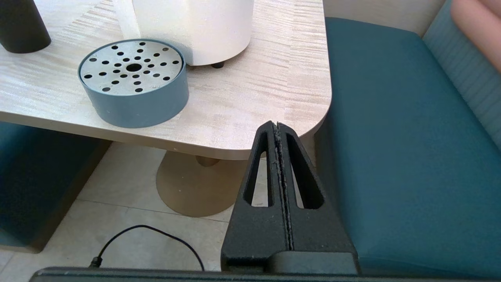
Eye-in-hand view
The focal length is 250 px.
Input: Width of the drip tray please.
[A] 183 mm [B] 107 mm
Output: B
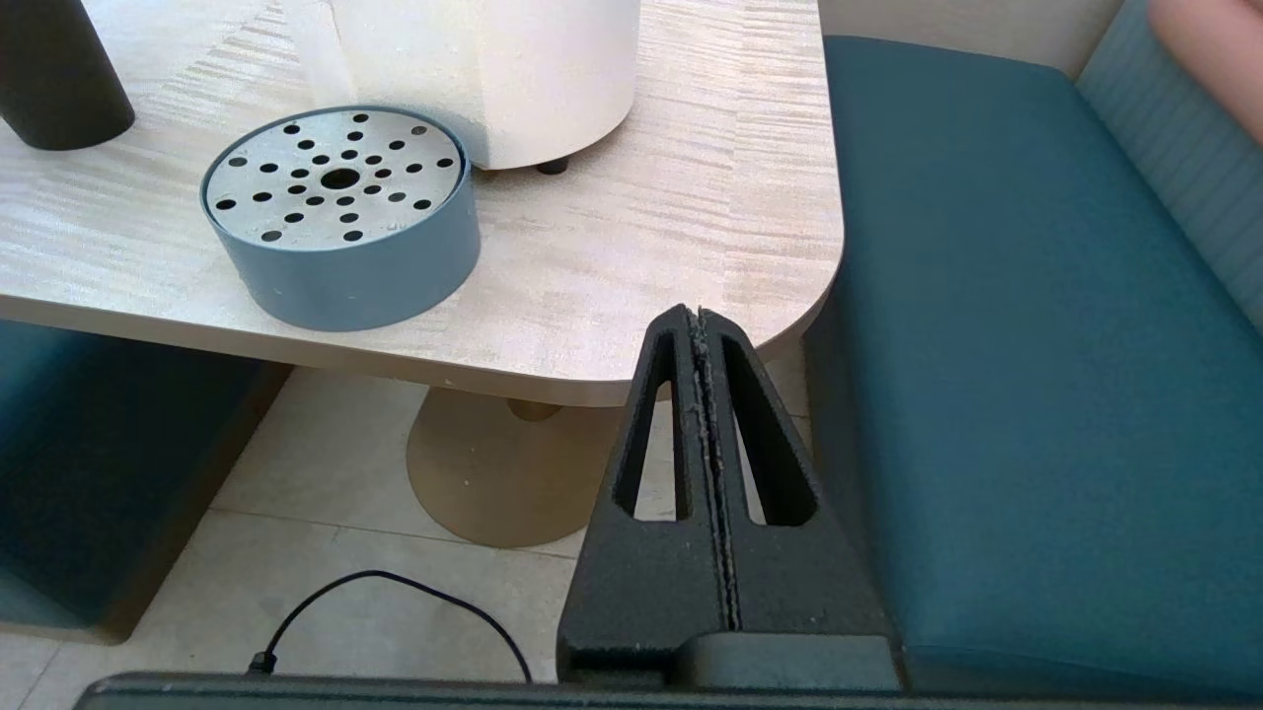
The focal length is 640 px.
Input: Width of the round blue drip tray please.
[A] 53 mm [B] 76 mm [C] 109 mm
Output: C
